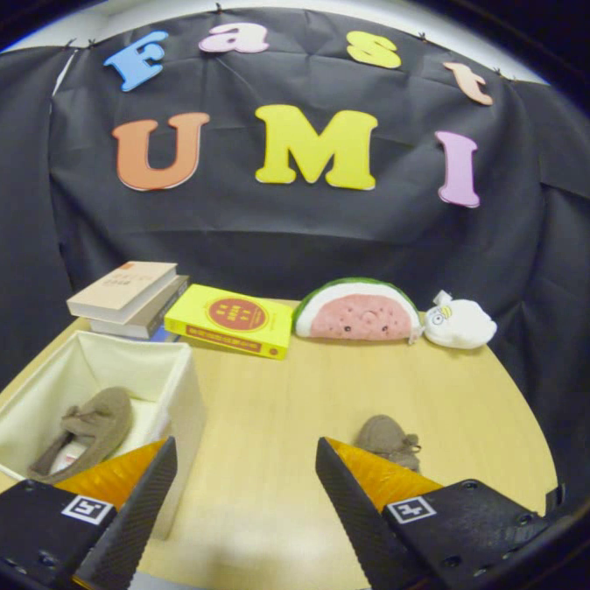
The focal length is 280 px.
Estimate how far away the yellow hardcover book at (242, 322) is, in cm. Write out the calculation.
Real size ≈ 26.4 cm
Opposite edges: (172, 305), (290, 334)
Apparent size = √((290 - 172)² + (334 - 305)²) = 122 px
Distance = focal length · real size / apparent size = 280 · 26.4 / 122 = 60.6 cm
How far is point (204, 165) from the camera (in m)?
0.744
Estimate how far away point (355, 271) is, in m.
0.855
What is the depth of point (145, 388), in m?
0.400
